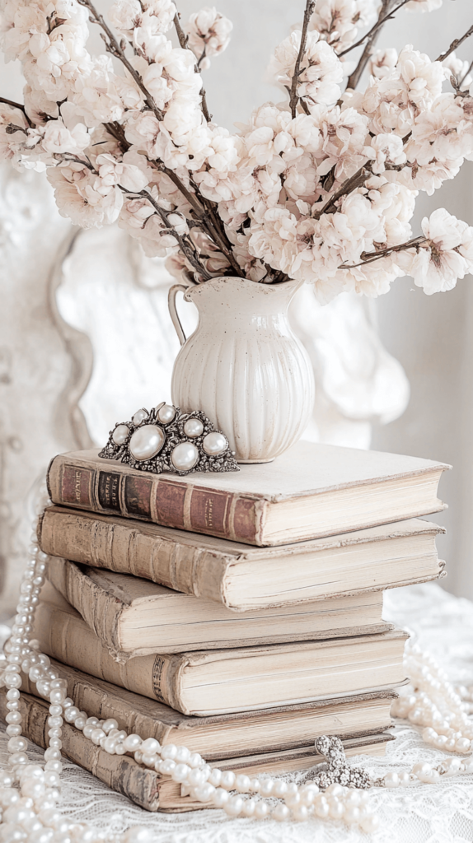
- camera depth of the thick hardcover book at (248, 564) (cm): 60.1
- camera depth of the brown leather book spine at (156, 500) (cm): 64.2
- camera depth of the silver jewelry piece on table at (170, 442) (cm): 66.0
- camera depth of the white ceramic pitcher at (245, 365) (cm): 68.0
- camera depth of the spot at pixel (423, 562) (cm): 67.4
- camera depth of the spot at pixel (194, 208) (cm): 66.8
